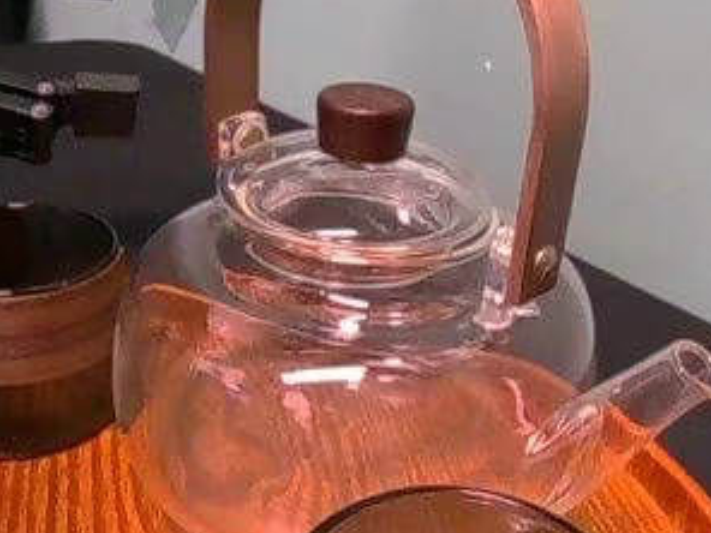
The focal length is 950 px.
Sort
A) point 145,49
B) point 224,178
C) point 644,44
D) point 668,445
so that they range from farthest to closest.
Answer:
point 145,49 → point 644,44 → point 668,445 → point 224,178

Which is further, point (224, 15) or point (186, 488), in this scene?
point (224, 15)

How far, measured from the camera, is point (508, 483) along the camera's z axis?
24.0cm

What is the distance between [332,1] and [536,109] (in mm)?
426

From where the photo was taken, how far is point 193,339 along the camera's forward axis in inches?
10.09

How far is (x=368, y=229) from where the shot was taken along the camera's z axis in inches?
9.95

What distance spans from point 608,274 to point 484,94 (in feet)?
0.42

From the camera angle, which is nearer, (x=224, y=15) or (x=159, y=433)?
(x=159, y=433)

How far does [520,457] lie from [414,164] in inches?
3.51

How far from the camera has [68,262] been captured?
0.34m

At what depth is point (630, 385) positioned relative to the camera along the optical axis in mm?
223

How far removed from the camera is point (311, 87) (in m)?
0.65

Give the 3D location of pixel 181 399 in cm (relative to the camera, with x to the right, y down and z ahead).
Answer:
(-4.6, 3.6, 25.5)

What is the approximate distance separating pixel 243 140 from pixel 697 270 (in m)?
0.24

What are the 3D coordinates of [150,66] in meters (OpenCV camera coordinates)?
(-0.162, -0.160, 0.773)

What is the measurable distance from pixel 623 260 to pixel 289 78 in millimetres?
301

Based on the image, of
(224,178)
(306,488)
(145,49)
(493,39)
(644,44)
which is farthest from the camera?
(145,49)

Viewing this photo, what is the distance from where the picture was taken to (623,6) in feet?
1.43

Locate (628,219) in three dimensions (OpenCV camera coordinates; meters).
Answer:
(0.135, -0.023, 0.460)

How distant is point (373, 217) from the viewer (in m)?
0.26

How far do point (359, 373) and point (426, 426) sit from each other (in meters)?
0.02

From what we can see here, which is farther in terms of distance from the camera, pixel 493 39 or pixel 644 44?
pixel 493 39

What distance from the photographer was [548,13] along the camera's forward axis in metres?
0.21
